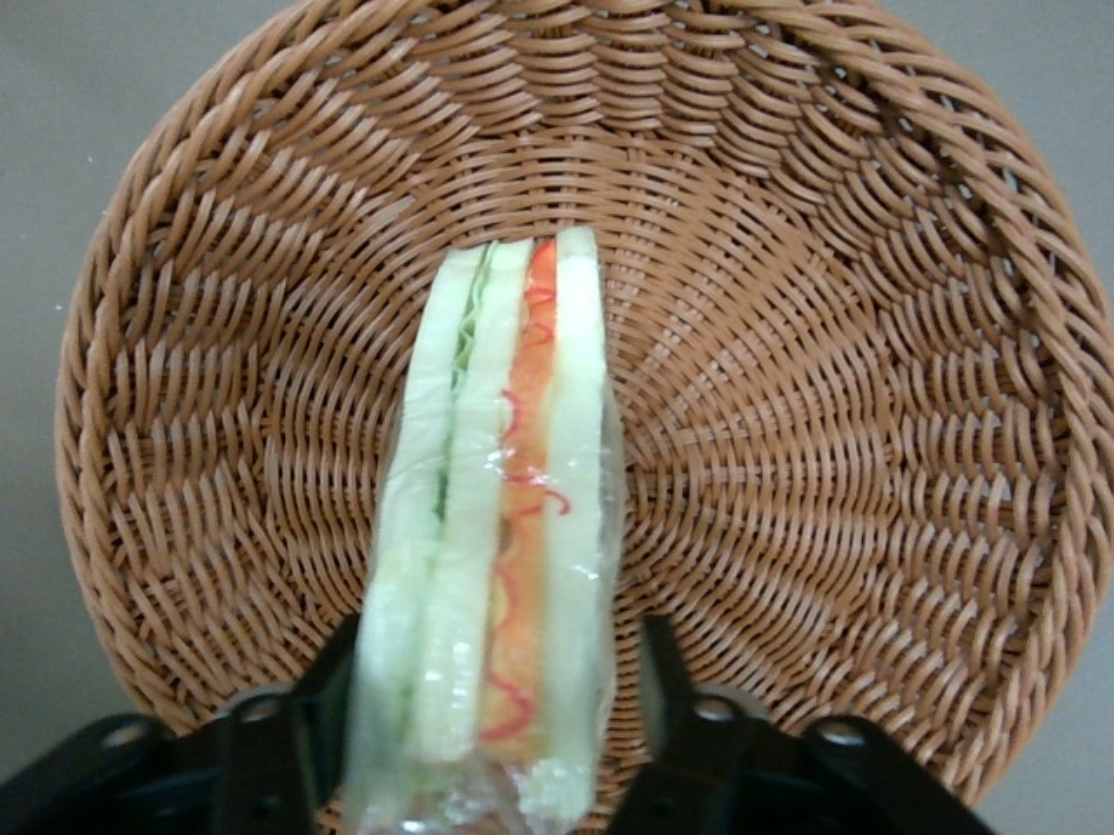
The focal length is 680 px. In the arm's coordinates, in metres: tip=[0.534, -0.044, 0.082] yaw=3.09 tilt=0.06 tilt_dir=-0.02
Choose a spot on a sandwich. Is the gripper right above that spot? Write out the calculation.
Sandwich: at (498, 557)
Spot straight below the gripper: (511, 642)
Error right in the picture ≈ 0.001 m
Error up in the picture ≈ 0.029 m
Picture right, in the arm's axes = (cos(yaw), sin(yaw)) = (cos(3.09), sin(3.09)) = (-0.999, 0.052)
Picture up, in the arm's axes = (-sin(yaw), cos(yaw)) = (-0.052, -0.999)
Move = error right × picture right + error up × picture up = 0.001 × (-0.999, 0.052) + 0.029 × (-0.052, -0.999) = (-0.003, -0.029) m
New position = tip + move = (0.534, -0.044) + (-0.003, -0.029) = (0.531, -0.073) m
Length of the move = √((-0.003)² + (-0.029)²) = 0.029 m
Lined up (within 0.02 m)? 0.029 ≥ 0.02, so no
